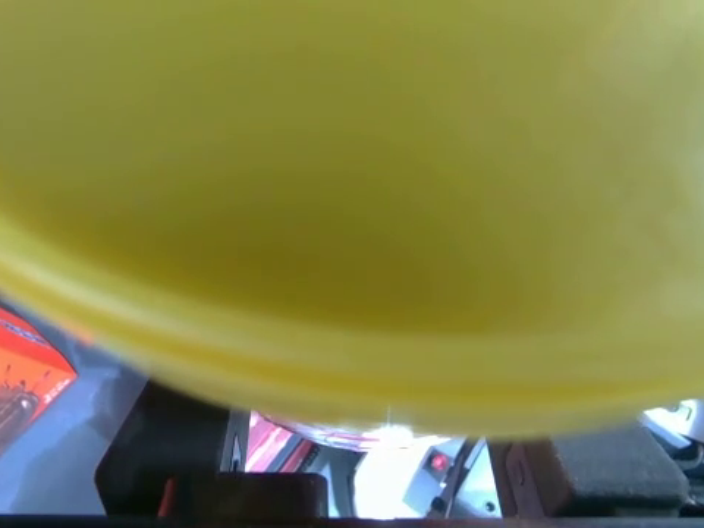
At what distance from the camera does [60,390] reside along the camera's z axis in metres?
0.214

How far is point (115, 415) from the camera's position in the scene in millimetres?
214

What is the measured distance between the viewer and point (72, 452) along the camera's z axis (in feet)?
0.665

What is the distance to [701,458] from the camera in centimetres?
34.8
